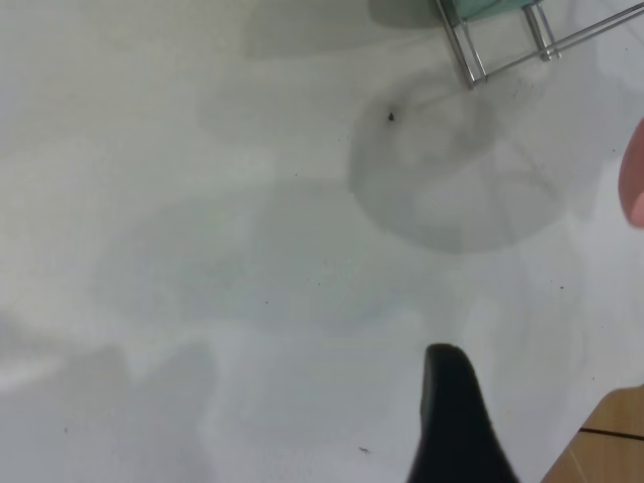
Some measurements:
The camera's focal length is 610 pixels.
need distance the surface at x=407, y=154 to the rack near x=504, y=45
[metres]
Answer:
0.112 m.
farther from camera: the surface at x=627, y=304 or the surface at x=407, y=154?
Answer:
The surface at x=627, y=304.
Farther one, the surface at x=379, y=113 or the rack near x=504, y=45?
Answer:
The rack near x=504, y=45.
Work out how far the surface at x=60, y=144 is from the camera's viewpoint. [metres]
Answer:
0.245 m.
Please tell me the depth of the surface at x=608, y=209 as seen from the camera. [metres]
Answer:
0.434 m.
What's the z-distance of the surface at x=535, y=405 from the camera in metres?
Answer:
0.374 m.
